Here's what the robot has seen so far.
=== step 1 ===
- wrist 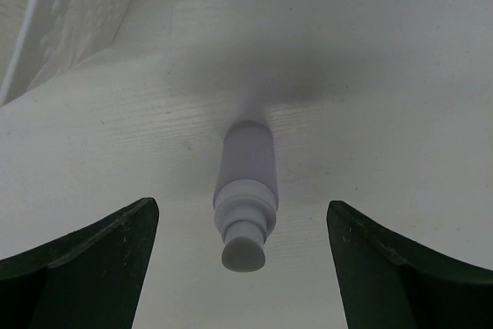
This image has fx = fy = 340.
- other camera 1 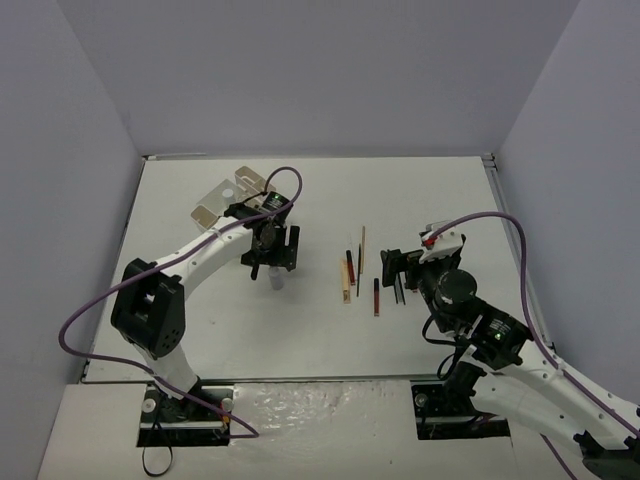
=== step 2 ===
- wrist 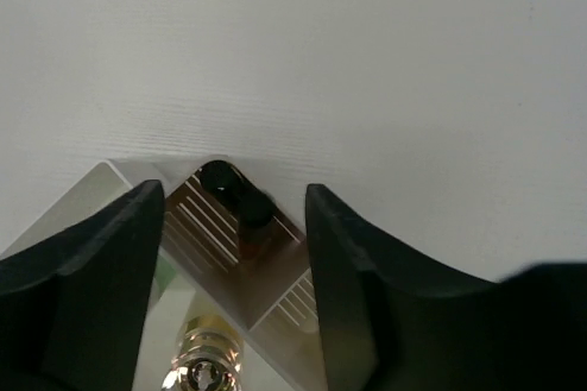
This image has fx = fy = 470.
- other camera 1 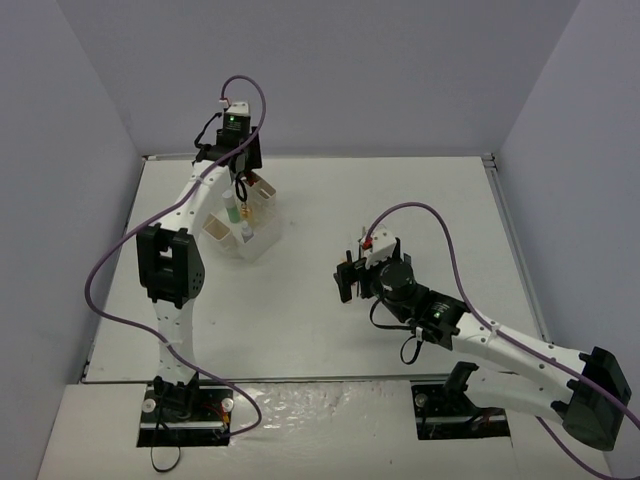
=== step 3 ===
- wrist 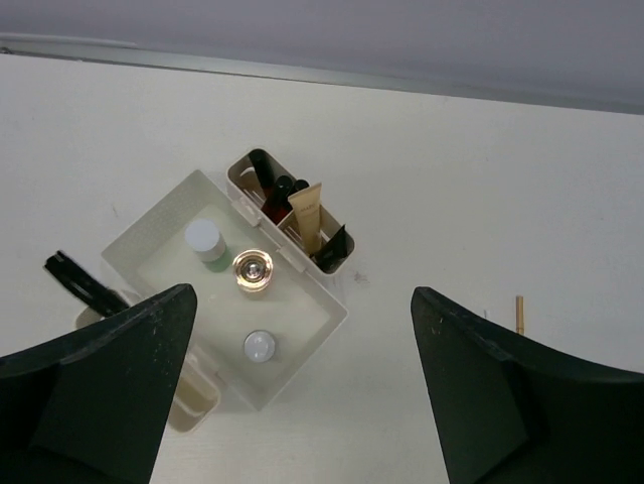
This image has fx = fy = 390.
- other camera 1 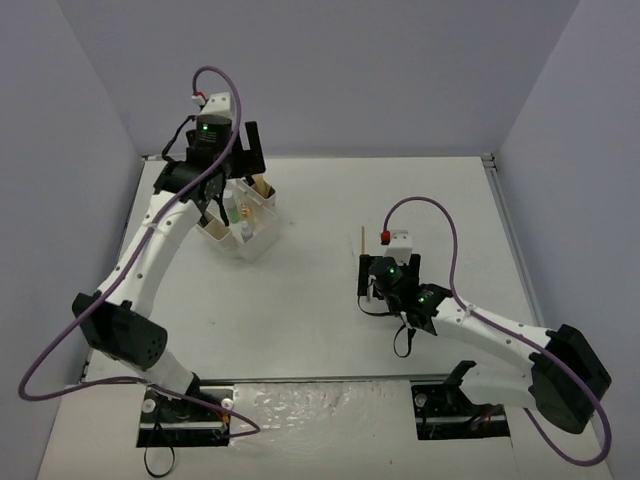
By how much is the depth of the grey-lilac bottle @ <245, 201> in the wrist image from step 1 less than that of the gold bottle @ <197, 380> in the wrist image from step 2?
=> 2.8 inches
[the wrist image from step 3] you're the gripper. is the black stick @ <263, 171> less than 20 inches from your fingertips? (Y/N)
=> Y
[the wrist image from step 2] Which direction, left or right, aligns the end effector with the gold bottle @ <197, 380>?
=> Left
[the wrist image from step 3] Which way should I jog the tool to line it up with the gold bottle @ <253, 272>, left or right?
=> Left
